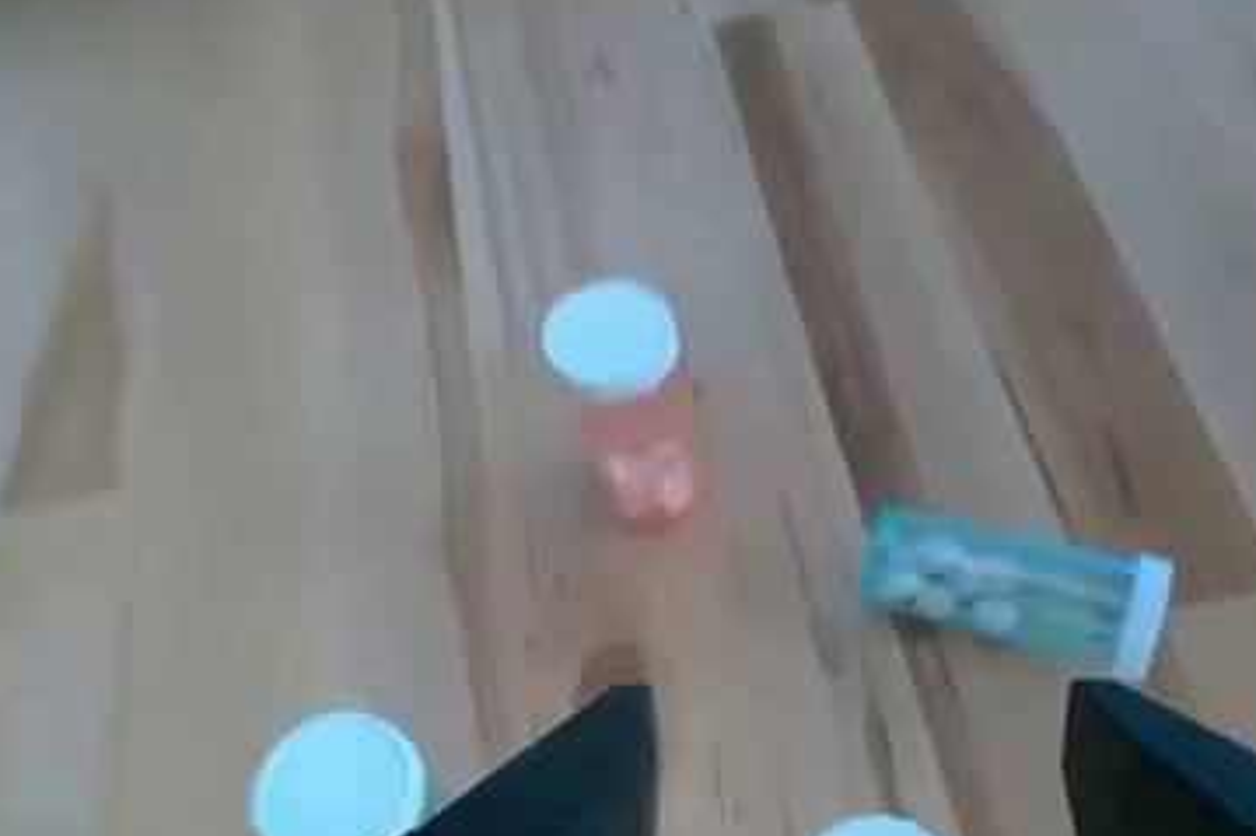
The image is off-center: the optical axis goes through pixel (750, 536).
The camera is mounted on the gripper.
Tell me the coordinates of the bottle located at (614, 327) in the camera's frame of reference, where the axes are x right, y down, z forward, in millimetres.
[-32, -42, 225]
